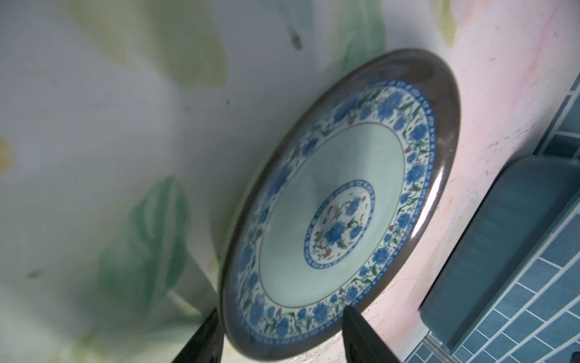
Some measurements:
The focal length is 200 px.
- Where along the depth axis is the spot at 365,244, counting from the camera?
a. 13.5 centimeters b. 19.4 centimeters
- a
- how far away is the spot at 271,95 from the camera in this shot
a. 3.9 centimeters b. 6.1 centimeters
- b
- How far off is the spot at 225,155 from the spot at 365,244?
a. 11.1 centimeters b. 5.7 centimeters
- a
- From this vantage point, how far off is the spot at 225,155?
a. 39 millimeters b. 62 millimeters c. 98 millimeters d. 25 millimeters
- b
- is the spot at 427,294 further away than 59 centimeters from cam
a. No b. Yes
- a
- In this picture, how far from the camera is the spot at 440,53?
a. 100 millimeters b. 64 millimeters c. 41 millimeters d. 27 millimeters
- a
